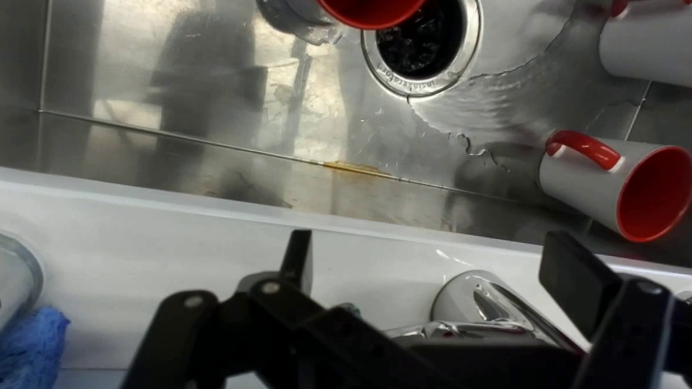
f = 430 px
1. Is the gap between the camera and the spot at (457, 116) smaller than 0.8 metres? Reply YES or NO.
YES.
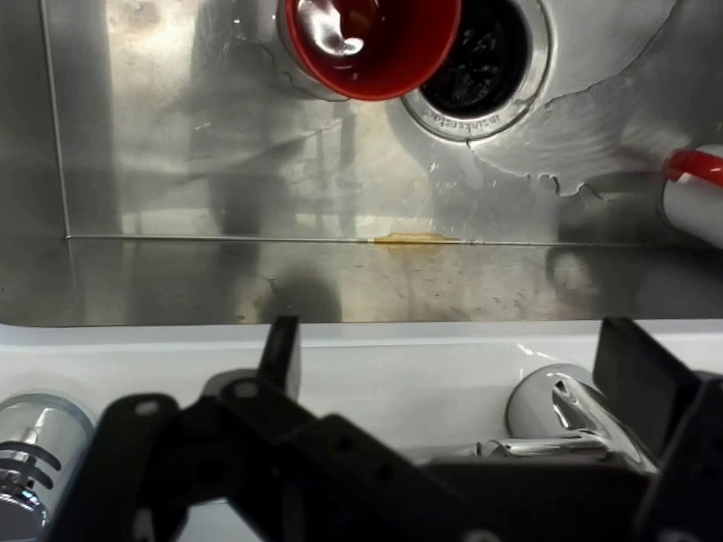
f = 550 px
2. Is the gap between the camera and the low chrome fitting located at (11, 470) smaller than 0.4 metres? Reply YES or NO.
YES.
